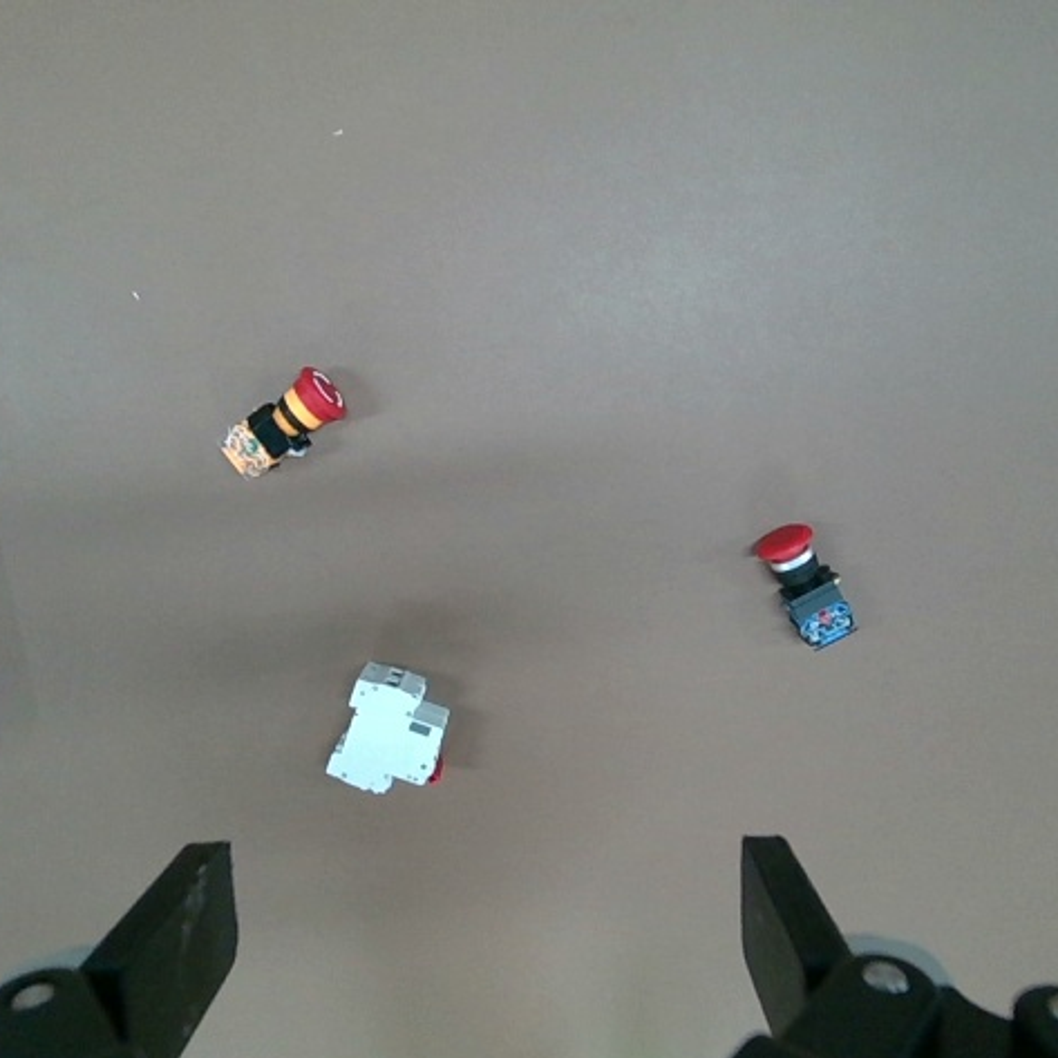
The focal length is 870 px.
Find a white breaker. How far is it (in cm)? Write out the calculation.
Position in the image: (388, 730)
Edges: (373, 791), (414, 673)
Size in the image = √((414 − 373)² + (791 − 673)²) = 125 px
Real size ≈ 8.4 cm
Distance = focal length × real size / size in the image = 870 × 8.4 / 125 = 58.5 cm
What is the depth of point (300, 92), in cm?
53.0
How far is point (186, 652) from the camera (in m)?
0.606
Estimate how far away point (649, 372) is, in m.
0.562
